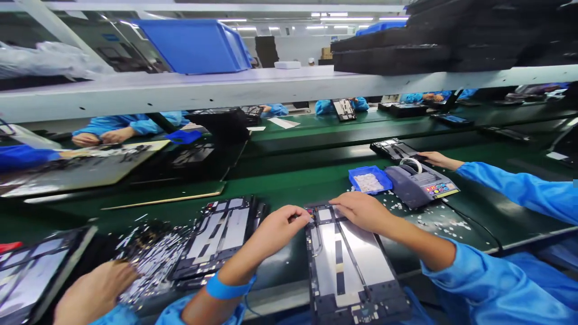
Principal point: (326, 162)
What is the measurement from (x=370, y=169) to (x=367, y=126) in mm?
760

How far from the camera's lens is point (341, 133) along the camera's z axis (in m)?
1.152

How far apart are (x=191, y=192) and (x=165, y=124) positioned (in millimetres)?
568

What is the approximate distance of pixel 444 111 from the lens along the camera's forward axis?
3.957ft

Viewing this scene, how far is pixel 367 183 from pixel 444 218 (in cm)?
27.9

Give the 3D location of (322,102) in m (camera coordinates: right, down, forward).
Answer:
(-0.037, -0.666, 1.196)

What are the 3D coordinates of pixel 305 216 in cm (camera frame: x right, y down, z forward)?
(-4.5, 15.1, 30.2)

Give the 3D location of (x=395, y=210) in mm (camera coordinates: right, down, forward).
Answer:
(235, 217, 489)

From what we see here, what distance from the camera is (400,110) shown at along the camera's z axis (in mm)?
1166

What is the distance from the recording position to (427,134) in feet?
3.612

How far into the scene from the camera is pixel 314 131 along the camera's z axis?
1155 millimetres

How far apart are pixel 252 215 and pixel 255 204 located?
4.4 centimetres

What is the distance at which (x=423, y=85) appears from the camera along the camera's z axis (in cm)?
33.3

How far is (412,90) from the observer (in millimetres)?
339

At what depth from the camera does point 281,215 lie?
0.908ft

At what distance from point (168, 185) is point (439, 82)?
141.4 centimetres

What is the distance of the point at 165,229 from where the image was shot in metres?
0.459
